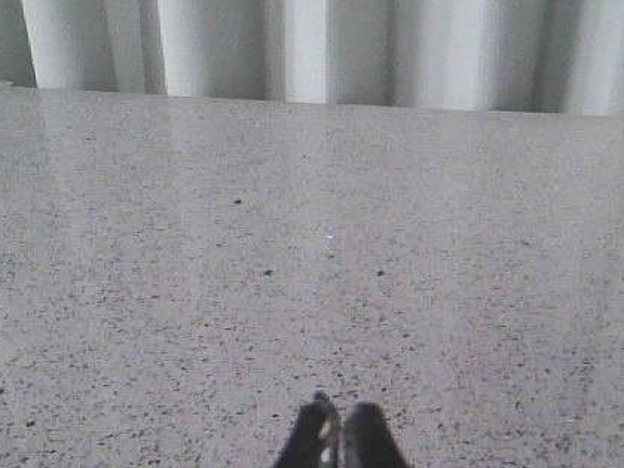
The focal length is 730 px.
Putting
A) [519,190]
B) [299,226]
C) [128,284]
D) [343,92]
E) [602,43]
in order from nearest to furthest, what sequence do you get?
[128,284]
[299,226]
[519,190]
[602,43]
[343,92]

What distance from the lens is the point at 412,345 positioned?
329 millimetres

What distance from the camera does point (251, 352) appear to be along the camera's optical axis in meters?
0.324

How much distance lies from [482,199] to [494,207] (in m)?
0.012

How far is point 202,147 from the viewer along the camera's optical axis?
0.552 m

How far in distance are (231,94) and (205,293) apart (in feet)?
1.171

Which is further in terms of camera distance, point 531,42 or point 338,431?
point 531,42

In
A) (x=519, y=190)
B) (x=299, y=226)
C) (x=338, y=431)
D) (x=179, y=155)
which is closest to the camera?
(x=338, y=431)

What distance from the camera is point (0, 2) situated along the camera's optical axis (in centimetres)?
69.9

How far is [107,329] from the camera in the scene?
1.126 ft

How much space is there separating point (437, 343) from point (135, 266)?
0.168 meters

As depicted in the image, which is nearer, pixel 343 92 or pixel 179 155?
pixel 179 155

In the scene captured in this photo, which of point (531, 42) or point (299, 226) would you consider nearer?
point (299, 226)

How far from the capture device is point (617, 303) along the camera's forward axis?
35.7 cm

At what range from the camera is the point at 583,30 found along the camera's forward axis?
0.596 metres

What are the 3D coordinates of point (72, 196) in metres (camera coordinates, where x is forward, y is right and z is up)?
(0.474, -0.153, 0.024)

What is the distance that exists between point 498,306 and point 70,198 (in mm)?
278

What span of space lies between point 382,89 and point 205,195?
24.9cm

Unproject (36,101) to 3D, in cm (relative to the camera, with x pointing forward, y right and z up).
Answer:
(64.5, -23.7, 11.4)

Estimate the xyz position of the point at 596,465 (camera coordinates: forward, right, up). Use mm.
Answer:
(262, 104, -85)

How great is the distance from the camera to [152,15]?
66.8 centimetres

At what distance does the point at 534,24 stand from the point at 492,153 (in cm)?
14.7

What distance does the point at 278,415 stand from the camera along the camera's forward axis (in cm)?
28.8
